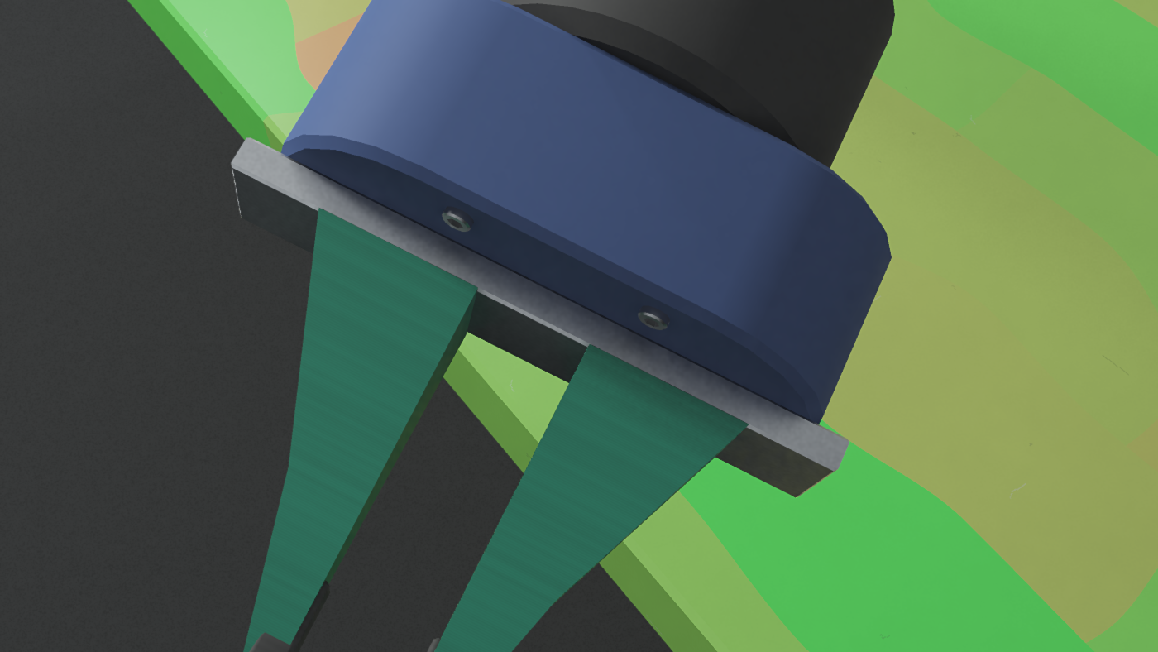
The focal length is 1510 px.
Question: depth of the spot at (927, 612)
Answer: around 39.3 cm

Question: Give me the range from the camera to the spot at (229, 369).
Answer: around 131.8 cm

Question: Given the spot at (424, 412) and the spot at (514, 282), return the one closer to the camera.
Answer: the spot at (514, 282)

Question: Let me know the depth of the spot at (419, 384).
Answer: around 23.7 cm

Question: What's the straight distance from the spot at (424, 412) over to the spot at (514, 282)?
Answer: around 105.9 cm

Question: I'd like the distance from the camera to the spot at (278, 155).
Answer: around 24.4 cm

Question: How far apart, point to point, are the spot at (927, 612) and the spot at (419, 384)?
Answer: around 20.5 cm

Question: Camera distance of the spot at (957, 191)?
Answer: around 48.6 cm

